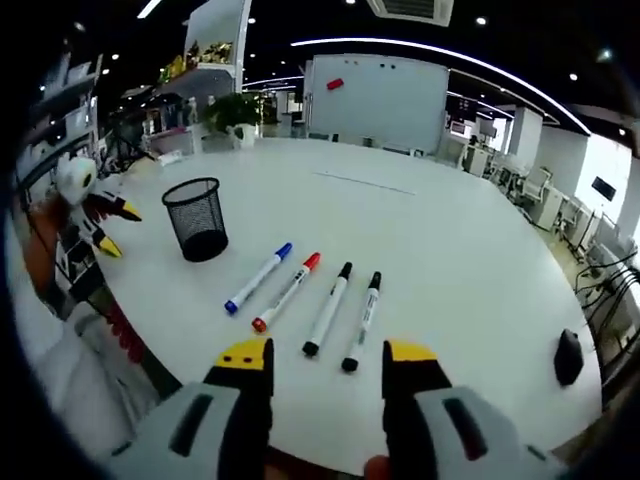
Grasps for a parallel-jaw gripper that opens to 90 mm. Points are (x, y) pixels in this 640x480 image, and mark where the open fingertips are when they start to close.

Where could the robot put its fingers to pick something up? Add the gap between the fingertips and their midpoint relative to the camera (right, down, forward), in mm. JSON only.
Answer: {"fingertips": [[317, 300], [347, 309]], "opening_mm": 34, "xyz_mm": [2, 70, 222]}

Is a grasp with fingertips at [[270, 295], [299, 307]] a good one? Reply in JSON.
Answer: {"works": true}

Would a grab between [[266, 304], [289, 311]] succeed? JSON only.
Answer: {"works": true}

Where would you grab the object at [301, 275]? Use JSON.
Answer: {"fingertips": [[280, 284], [304, 295]]}

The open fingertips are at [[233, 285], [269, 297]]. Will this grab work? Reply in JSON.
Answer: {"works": true}

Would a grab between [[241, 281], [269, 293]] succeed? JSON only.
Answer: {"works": true}

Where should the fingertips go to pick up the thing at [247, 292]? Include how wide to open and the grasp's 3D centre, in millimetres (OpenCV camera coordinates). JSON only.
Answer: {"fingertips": [[253, 272], [274, 281]], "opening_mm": 32, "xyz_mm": [-82, 45, 247]}

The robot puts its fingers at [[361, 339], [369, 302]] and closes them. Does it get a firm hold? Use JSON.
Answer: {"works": false, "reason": "too_narrow"}

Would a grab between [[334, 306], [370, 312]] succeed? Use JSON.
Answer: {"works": false, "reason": "finger_hits_object"}

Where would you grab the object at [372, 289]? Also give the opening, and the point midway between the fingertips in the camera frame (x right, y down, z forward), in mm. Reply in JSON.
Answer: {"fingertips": [[352, 313], [381, 321]], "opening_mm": 32, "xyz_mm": [38, 81, 210]}

